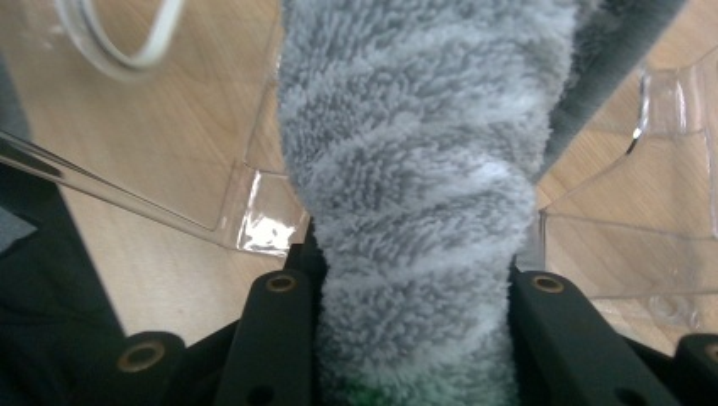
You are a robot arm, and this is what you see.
- What depth would a depth sensor at the camera report for the rolled grey fluffy towel located at x=415, y=170?
Options: 25 millimetres | 101 millimetres | 39 millimetres | 63 millimetres
- 63 millimetres
- Which one's nearer, the spot at x=239, y=34 or the spot at x=110, y=234?
Options: the spot at x=110, y=234 | the spot at x=239, y=34
- the spot at x=110, y=234
- Estimate depth: the spot at x=112, y=252.
Options: 196 millimetres | 100 millimetres
- 196 millimetres
- depth of the spot at x=325, y=110
Options: 39 millimetres | 114 millimetres | 66 millimetres
- 66 millimetres
